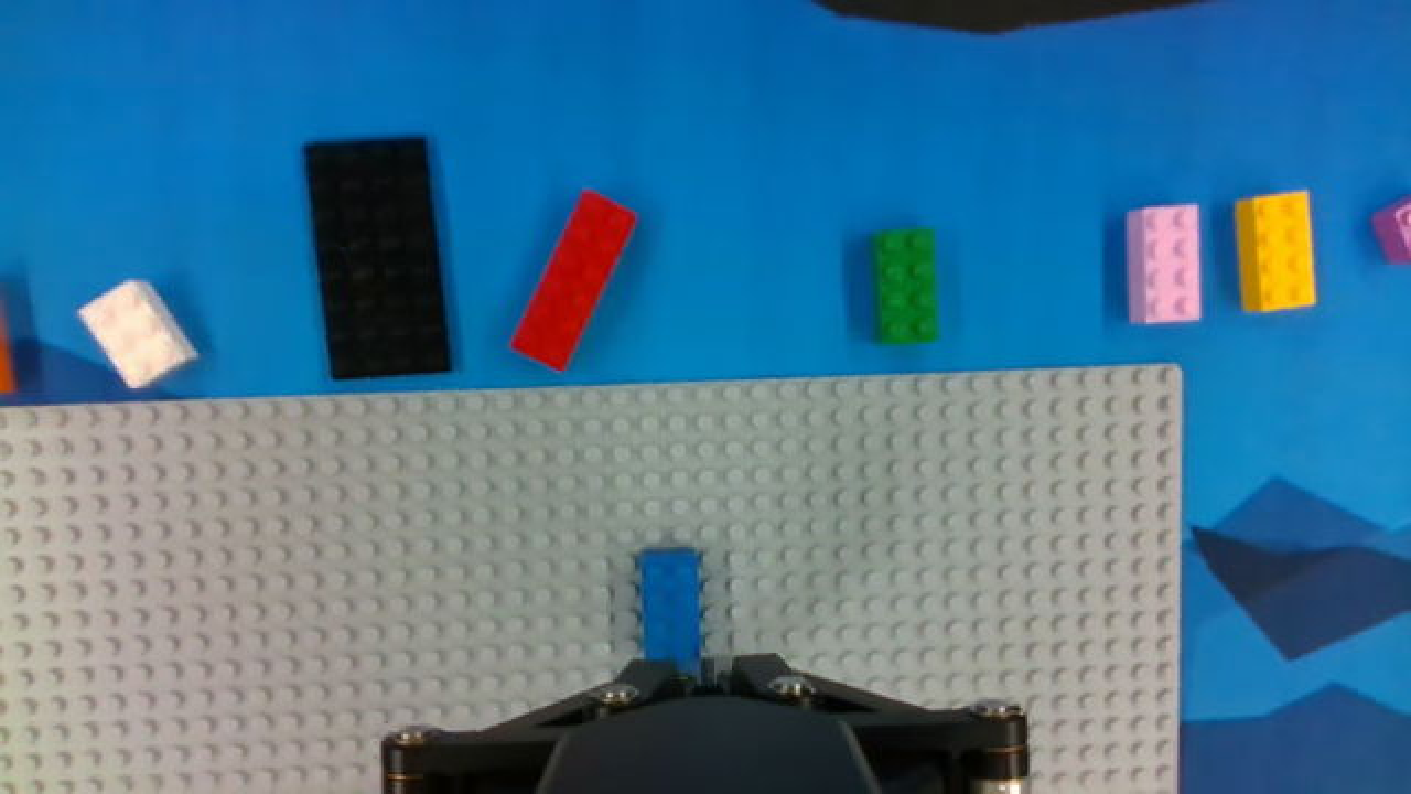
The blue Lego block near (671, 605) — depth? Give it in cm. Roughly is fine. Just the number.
28

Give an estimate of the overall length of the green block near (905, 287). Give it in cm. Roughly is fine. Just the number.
3

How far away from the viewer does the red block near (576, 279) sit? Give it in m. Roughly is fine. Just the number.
0.27

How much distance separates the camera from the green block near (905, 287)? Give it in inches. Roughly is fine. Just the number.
11

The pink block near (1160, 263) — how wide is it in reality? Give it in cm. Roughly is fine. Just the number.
2

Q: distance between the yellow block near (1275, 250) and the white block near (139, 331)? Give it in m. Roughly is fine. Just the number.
0.31

